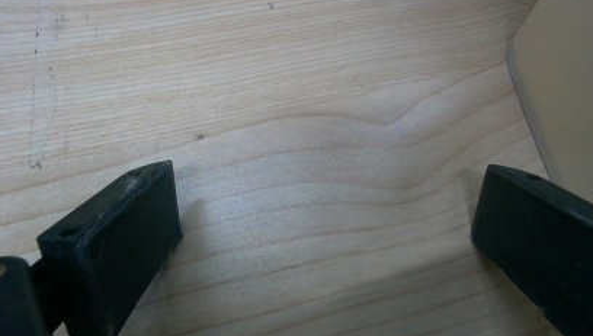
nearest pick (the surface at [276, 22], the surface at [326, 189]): The surface at [326, 189]
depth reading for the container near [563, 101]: 11 cm
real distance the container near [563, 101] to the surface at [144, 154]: 15 cm
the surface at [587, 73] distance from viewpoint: 10 cm
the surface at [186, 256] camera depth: 11 cm
